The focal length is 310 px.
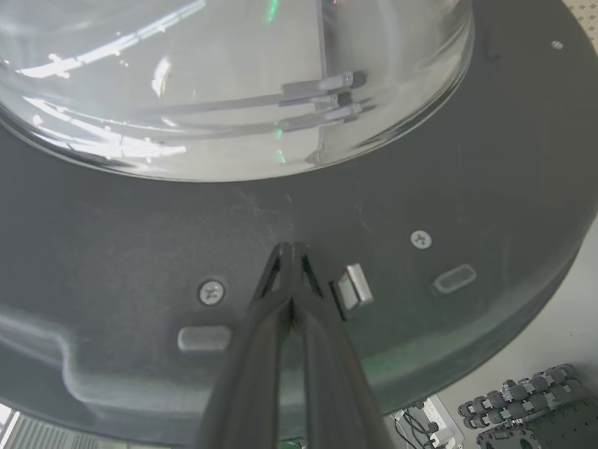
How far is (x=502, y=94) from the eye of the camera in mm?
185

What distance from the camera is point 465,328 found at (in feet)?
0.388

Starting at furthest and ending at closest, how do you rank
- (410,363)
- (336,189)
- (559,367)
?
(559,367) > (336,189) > (410,363)

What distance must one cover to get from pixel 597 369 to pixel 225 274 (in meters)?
0.595

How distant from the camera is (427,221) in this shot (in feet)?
0.466

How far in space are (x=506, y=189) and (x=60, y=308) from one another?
0.655 feet

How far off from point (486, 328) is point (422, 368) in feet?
0.100

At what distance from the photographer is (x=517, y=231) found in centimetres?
14.4

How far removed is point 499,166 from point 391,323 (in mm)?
101

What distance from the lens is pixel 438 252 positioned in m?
0.134

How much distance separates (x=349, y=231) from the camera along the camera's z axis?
13.6 centimetres

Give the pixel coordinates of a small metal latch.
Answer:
[354,290]

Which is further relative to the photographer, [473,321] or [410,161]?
[410,161]

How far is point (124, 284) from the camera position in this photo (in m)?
0.115

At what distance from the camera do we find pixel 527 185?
15.6 centimetres

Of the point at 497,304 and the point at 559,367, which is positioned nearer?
the point at 497,304

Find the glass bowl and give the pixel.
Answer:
[205, 93]

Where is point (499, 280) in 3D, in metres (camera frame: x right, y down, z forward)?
(0.083, 0.024, 0.130)

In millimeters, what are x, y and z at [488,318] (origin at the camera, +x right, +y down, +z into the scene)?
(74, 37, 121)
